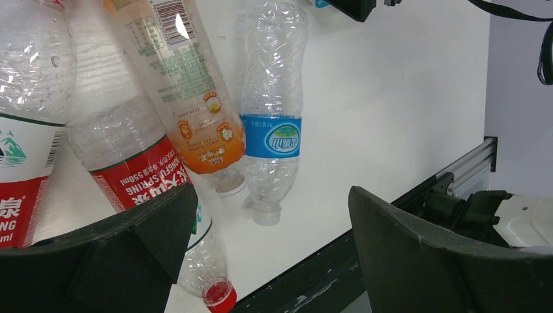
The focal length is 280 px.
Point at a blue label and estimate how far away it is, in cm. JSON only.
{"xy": [273, 134], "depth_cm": 27.1}
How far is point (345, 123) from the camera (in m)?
0.403
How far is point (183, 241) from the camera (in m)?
0.131
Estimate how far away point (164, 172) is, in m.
0.221
